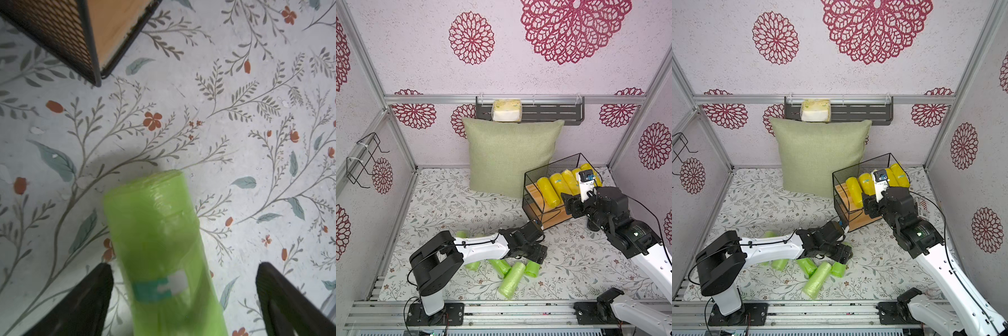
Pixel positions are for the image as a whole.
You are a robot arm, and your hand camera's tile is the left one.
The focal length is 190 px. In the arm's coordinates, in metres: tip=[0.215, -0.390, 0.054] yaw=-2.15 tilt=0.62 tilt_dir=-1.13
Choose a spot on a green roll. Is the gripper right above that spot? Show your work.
Green roll: pixel (154, 232)
Where the gripper would land: (187, 271)
Gap right in the image ≈ -0.017 m
Gap up in the image ≈ 0.019 m
Image right, in the arm's axes = (cos(yaw), sin(yaw)) = (cos(-2.15), sin(-2.15)) = (-0.547, -0.837)
Image up, in the arm's axes = (-sin(yaw), cos(yaw)) = (0.837, -0.547)
Move = gap right * image right + gap up * image up = -0.017 * (-0.547, -0.837) + 0.019 * (0.837, -0.547) = (0.025, 0.004) m
Target = tip + move = (0.215, -0.390) + (0.025, 0.004) = (0.240, -0.386) m
Length of the move = sqrt(0.025^2 + 0.004^2) = 0.025 m
Lined up (within 0.02 m)? 0.025 >= 0.02, so no
